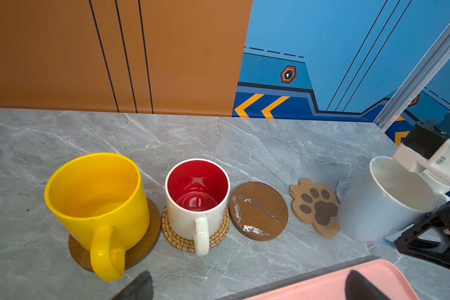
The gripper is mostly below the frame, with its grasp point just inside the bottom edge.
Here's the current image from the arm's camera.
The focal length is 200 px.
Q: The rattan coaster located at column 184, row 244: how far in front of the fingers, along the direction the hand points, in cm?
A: 15.2 centimeters
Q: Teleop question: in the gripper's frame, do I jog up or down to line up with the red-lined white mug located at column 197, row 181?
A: down
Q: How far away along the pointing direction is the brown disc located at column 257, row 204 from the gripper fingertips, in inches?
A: 9.1 inches
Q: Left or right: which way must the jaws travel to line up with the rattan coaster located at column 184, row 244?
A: left
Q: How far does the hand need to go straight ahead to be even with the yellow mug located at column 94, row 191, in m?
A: 0.149 meters
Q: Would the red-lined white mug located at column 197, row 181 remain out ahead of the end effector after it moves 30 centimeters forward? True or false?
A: false
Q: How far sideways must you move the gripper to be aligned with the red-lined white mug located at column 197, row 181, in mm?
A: left: 77 millimeters
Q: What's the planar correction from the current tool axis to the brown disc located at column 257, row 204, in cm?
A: right: 1.8 centimeters / down: 12.2 centimeters
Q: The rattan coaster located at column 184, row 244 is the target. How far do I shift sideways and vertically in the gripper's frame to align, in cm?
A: left: 9.4 centimeters / down: 13.1 centimeters
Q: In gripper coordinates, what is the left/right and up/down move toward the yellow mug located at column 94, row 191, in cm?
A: left: 19.0 centimeters / down: 4.2 centimeters
